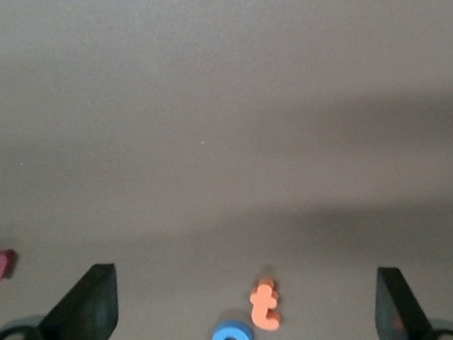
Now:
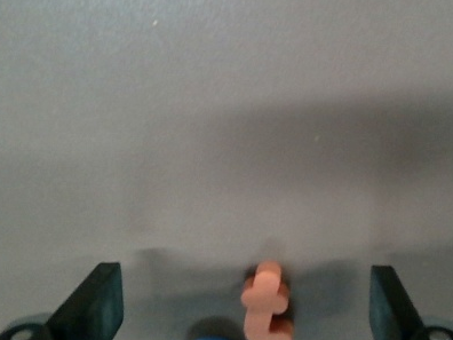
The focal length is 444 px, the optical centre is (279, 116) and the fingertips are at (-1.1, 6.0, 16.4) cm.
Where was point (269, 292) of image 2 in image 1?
[266, 296]
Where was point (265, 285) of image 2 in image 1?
[265, 292]
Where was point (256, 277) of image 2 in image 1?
[259, 287]
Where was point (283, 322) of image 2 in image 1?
[274, 313]
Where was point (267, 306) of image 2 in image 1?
[265, 304]
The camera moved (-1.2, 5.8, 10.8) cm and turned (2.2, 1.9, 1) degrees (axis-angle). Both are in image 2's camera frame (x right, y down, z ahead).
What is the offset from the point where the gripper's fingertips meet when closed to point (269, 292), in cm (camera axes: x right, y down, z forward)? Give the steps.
Same point in image 1: (266, 296)
Lens distortion: small
Corrected for the turn = (266, 296) rotated by (-2.2, -1.9, -1) degrees = (254, 317)
Disparity in y = 317 - 292 = 25 px
Pixels from centre = 317 - 116 = 201 px
Depth = (focal length × move down - pixels from centre × move ahead) / disparity = (444 × 5.8 - 201 × 10.8) / 25 = (2575.2 - 2170.8) / 25 = 404.4 / 25 = 16.2 cm
Right of the camera = (x - centre x) × depth / focal length = (269 - 279) × 16.2 / 444 = -0.4 cm
Down from the camera = (y - centre y) × depth / focal length = (292 - 116) × 16.2 / 444 = 6.4 cm
Offset = (right, down, depth) - fingertips = (-0.4, 6.4, 16.2) - (-1.1, 6.0, 16.4) = (0.7, 0.4, -0.2) cm
Would closing now pinch that exact spot? yes
